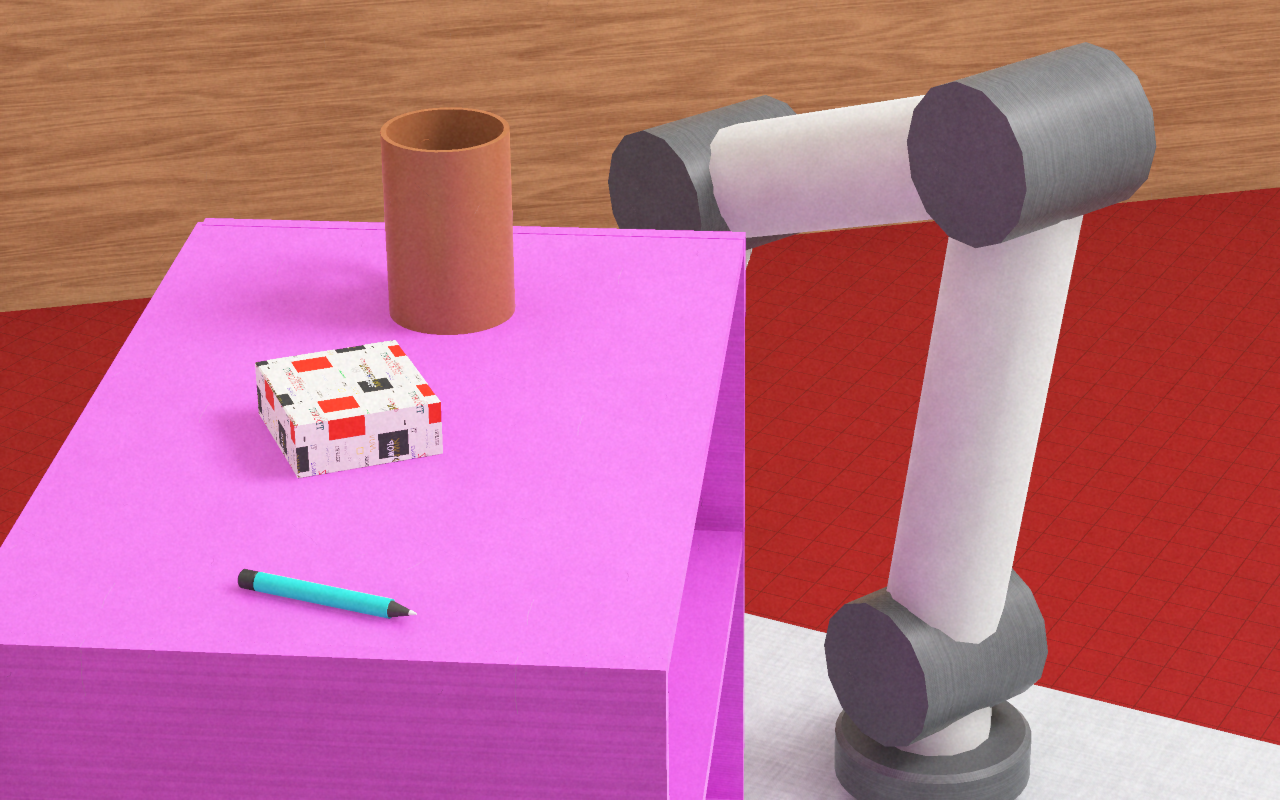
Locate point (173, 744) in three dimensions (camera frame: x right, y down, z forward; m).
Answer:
(-0.208, 0.154, 1.389)

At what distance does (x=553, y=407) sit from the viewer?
1.59 meters

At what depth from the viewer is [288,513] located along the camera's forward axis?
1.49 metres

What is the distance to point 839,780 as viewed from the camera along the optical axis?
1.99m

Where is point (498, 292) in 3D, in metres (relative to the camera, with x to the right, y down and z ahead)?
(-0.076, -0.058, 1.677)

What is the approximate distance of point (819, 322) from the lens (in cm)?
466.1

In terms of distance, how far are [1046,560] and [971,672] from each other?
2.08 meters

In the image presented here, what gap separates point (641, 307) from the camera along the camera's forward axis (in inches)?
67.11

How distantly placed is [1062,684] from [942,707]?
5.950 ft

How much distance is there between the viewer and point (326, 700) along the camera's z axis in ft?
4.50

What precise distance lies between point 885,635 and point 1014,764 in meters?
0.12

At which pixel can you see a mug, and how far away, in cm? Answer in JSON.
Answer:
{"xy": [448, 220], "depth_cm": 164.6}

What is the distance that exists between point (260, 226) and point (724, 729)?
426mm

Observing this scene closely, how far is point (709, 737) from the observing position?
165.9 cm

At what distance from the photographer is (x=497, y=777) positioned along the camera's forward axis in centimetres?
137.9

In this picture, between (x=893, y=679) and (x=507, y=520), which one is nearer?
(x=507, y=520)

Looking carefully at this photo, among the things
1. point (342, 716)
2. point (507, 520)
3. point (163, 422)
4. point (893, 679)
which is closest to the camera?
point (342, 716)
